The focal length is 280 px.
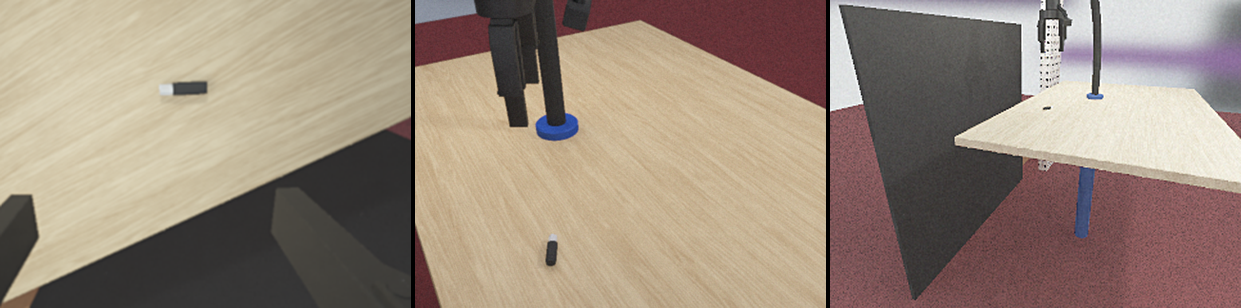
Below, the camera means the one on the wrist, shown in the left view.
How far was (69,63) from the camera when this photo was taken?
0.971 feet

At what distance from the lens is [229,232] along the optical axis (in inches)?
34.57

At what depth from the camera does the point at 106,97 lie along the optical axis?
0.318 m

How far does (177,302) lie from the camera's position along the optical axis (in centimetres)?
74.6

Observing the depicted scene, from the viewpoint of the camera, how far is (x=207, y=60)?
1.051 ft
